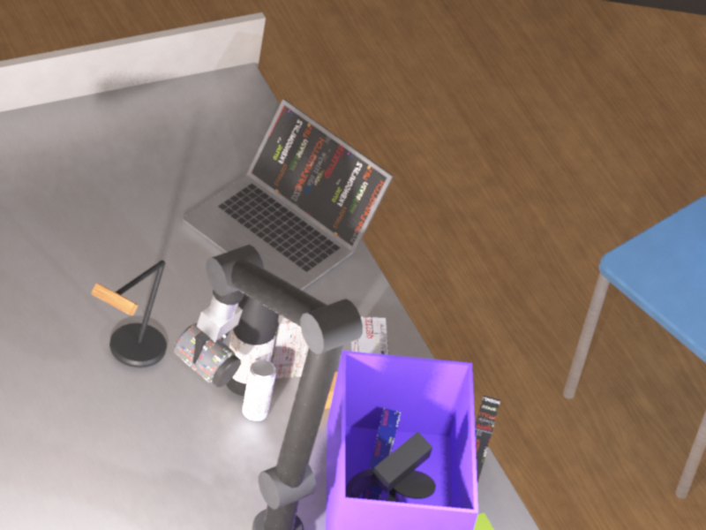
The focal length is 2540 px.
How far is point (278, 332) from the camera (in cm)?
512.8
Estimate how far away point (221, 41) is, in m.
5.81
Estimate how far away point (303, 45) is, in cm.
695.0
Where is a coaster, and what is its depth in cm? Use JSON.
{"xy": [416, 486], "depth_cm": 489.4}
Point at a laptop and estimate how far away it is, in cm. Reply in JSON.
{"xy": [296, 200], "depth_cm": 556.5}
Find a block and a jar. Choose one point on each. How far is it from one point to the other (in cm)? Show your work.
Block: at (401, 462), depth ≈ 484.0 cm
Jar: at (210, 358), depth ≈ 491.2 cm
Difference across the image ≈ 41.8 cm
Depth difference = 491.2 - 484.0 = 7.2 cm
Total distance = √(difference across the image² + depth difference²) = √(41.8² + 7.2²) = 42.4 cm
